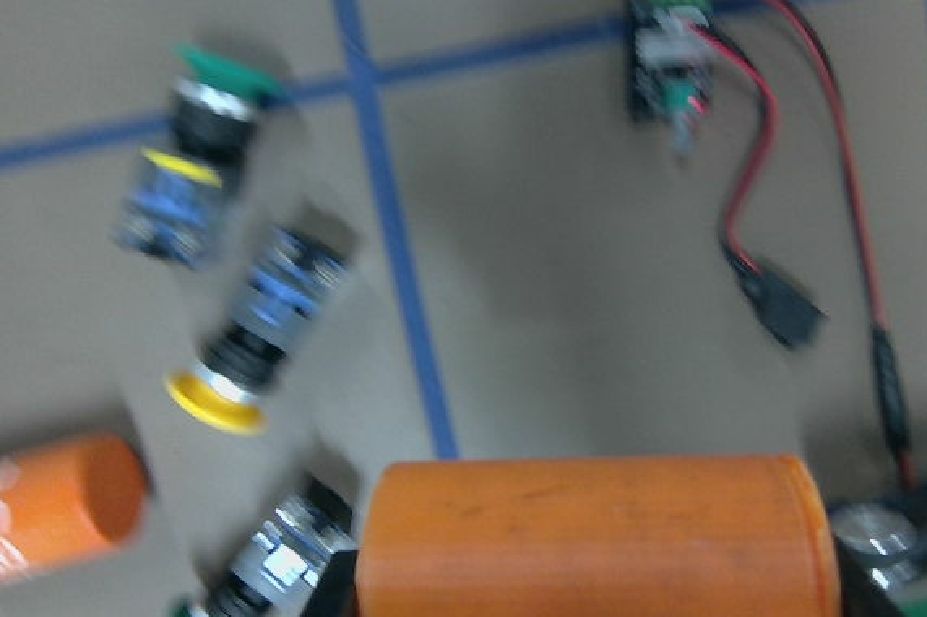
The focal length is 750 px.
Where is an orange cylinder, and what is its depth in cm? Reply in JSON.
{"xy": [629, 570], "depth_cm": 13.1}
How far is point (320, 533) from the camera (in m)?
0.301
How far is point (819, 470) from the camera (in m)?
0.350
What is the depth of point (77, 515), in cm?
28.1
